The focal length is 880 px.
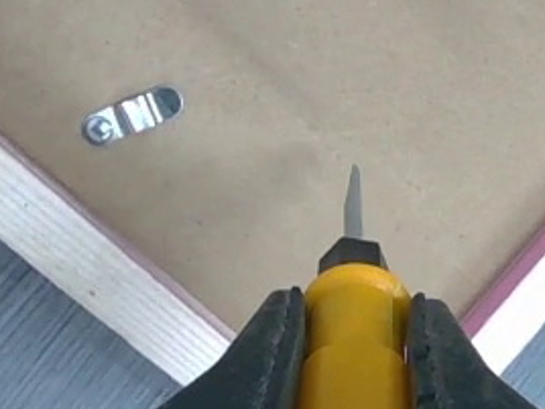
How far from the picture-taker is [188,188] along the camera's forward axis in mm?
218

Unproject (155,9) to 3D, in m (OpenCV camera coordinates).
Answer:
(-0.027, -0.045, 0.209)

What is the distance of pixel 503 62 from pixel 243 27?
0.237 feet

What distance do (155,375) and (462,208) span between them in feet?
0.307

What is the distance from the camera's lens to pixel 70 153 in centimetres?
21.1

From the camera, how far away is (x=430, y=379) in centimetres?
10.0

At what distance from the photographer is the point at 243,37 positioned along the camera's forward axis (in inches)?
8.45

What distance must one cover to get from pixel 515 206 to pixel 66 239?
0.398ft

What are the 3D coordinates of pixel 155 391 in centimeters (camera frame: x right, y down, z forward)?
(-3.0, 4.9, 23.4)

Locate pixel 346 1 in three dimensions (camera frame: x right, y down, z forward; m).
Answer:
(0.019, -0.051, 0.220)

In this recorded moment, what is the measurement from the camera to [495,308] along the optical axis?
24.1cm

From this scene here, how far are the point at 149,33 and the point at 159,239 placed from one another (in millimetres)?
49

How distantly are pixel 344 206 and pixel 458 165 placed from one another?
3.4 centimetres

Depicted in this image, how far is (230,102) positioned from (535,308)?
0.104 m

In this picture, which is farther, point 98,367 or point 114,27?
point 98,367

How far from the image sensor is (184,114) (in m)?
0.215

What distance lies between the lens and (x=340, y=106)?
0.224 m

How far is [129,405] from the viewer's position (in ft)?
0.763

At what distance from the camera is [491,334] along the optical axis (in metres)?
0.240
